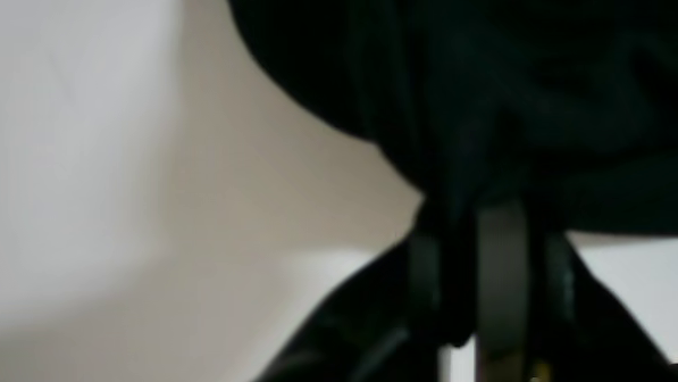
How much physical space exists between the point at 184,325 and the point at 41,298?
5.4 centimetres

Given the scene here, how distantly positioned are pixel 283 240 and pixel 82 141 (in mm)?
69

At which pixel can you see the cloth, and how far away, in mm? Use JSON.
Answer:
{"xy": [651, 25], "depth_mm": 132}

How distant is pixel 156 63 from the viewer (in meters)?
0.197

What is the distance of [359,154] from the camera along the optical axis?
177 millimetres

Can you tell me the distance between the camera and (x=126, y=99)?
20.4cm

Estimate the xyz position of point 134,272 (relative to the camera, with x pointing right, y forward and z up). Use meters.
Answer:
(-0.064, 0.217, -0.027)

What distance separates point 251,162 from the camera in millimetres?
192

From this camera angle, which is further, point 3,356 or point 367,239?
point 3,356

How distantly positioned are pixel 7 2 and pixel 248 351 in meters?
0.123

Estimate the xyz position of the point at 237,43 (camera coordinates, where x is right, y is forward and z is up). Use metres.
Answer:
(-0.025, 0.185, 0.039)

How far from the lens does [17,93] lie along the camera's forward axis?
0.218m

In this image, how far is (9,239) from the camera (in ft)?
0.766

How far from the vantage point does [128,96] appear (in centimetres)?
20.3

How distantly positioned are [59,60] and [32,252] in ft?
0.216

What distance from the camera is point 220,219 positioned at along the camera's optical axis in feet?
0.657
